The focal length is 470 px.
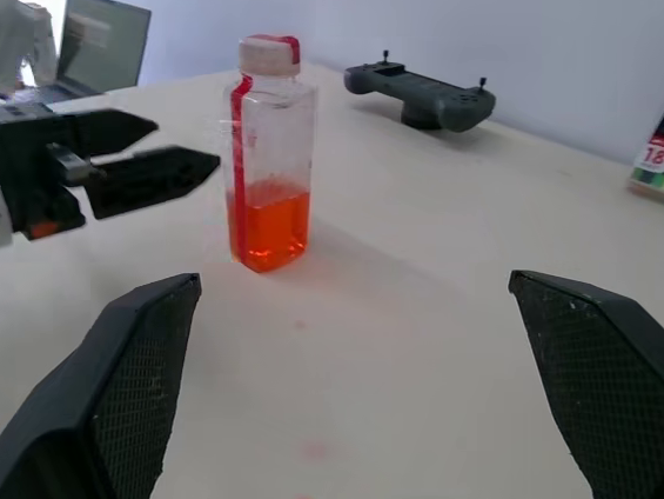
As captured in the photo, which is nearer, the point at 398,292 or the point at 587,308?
the point at 587,308

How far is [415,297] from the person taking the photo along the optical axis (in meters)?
0.34

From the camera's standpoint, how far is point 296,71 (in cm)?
31.0

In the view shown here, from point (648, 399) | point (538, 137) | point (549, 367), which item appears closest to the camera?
point (648, 399)

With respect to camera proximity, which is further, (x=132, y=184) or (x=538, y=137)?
(x=538, y=137)

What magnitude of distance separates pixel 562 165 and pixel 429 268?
0.997 feet

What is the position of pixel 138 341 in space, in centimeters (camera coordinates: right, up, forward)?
(-3.0, -1.4, 7.0)

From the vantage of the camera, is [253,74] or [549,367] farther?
[253,74]

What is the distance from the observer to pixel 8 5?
214mm

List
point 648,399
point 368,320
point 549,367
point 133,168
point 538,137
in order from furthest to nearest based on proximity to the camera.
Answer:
point 538,137 > point 368,320 > point 133,168 > point 549,367 > point 648,399

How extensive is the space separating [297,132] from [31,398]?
27.9cm

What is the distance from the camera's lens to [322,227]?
0.41 metres

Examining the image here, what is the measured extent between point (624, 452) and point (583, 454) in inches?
0.43

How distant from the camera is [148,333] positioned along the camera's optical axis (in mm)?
74

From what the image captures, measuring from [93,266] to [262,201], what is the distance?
0.14 m

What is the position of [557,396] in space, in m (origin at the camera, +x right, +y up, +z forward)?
(0.041, -0.027, 0.087)

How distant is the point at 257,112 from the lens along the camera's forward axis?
295 millimetres

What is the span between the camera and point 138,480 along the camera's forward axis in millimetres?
67

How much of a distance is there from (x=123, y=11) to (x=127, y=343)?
1109 mm

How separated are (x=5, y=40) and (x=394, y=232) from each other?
301 millimetres

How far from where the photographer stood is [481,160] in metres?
0.56

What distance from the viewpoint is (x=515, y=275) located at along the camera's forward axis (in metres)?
0.11

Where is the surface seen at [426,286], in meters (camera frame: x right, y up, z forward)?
(0.070, -0.028, 0.352)
